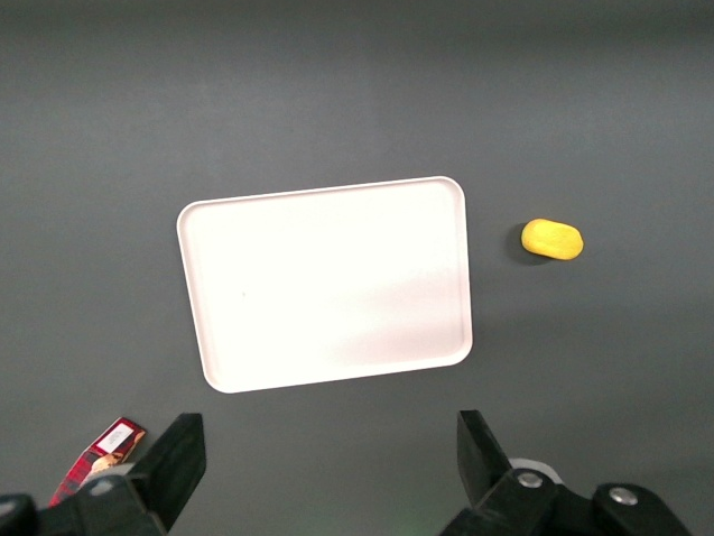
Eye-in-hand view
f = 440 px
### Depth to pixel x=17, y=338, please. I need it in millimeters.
575 mm

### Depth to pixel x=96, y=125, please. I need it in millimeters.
543 mm

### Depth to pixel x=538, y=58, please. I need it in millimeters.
563 mm

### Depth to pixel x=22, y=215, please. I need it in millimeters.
550 mm

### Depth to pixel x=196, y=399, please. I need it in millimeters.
609 mm

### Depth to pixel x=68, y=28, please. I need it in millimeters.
529 mm

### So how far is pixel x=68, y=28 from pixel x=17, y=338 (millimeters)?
398 mm

